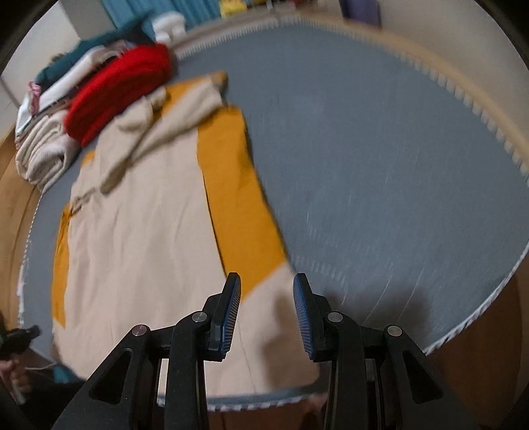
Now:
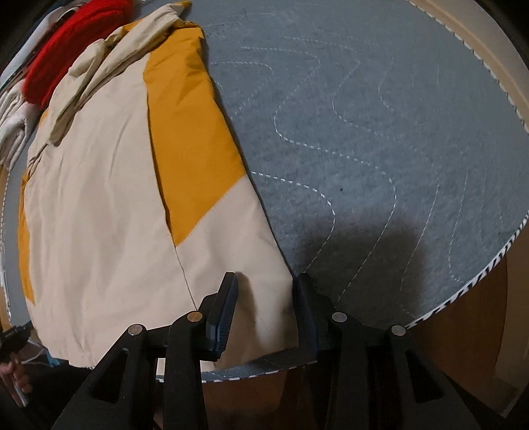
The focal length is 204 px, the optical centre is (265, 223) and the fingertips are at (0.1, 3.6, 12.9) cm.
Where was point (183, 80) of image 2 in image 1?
[235, 175]
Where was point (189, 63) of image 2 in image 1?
[239, 158]
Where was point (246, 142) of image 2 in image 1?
[286, 236]
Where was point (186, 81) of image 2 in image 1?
[238, 176]
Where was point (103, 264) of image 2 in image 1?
[167, 318]
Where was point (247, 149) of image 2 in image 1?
[288, 241]
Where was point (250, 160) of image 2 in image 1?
[290, 250]
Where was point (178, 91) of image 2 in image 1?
[232, 185]
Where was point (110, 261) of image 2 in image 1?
[175, 316]
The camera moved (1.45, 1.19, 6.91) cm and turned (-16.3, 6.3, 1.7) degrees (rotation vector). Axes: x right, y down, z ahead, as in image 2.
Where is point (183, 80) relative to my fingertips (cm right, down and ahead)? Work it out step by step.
Same point in image 1: (235, 175)
Lens distortion: too large to triangulate
Depth by eye ≈ 14.8 cm
Right of the camera ≈ -7.9 cm
Down from the camera ≈ -13.7 cm
Offset = (right, down, depth) − fingertips = (-7.9, -13.7, 14.8) − (0.1, 3.6, 12.9) = (-8.0, -17.3, 1.9) cm
Between the fingers? no
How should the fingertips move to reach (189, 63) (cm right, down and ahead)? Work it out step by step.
Same point in image 1: (239, 158)
Lens distortion: too large to triangulate
Depth by eye ≈ 15.1 cm
Right of the camera ≈ -7.8 cm
Down from the camera ≈ -16.6 cm
Offset = (right, down, depth) − fingertips = (-7.8, -16.6, 15.1) − (0.1, 3.6, 12.9) = (-7.9, -20.2, 2.2) cm
Between the fingers? no
